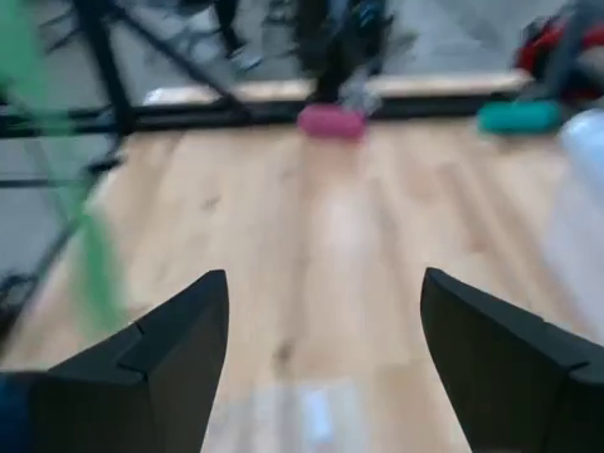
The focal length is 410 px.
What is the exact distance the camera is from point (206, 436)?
33.9 cm

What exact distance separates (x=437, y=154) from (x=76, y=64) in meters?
3.288

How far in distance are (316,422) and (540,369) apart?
1.039 ft

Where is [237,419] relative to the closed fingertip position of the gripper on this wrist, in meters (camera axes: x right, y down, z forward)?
(-0.062, 0.148, 0.239)

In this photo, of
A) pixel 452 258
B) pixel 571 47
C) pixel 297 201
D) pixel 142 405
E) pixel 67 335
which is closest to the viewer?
pixel 142 405

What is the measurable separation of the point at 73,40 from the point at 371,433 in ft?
13.343

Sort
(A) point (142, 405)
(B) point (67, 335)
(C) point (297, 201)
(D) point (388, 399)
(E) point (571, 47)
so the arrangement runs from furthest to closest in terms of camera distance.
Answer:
(E) point (571, 47) → (C) point (297, 201) → (B) point (67, 335) → (D) point (388, 399) → (A) point (142, 405)

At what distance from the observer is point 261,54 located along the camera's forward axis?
3101mm

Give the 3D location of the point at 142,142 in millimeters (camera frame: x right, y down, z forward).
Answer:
(-279, -147, 703)

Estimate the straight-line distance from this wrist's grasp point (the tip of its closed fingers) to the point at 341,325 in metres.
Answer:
0.321

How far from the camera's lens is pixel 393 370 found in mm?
380

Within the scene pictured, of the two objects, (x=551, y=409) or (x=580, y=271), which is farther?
(x=580, y=271)

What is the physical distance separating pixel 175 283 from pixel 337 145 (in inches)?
14.04

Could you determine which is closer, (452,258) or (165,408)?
(165,408)

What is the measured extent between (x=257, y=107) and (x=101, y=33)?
10.76 inches

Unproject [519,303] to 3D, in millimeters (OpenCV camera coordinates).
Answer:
(226, 81, 432)

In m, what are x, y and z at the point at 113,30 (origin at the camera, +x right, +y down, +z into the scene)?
(-0.297, -0.309, 0.625)

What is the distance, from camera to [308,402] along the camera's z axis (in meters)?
0.359

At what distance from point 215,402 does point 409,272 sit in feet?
0.817

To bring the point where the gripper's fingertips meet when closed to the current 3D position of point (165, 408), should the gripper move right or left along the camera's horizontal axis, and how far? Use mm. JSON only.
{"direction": "left", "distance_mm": 28}

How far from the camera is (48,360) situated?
15.42 inches

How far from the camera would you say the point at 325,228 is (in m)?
0.527

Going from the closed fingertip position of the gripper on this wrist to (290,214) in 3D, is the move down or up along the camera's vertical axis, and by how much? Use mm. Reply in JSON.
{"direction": "up", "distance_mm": 34}

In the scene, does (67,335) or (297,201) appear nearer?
(67,335)

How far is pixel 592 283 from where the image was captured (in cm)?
42.2

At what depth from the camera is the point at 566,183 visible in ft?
1.409

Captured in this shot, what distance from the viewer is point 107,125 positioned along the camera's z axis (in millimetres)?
717
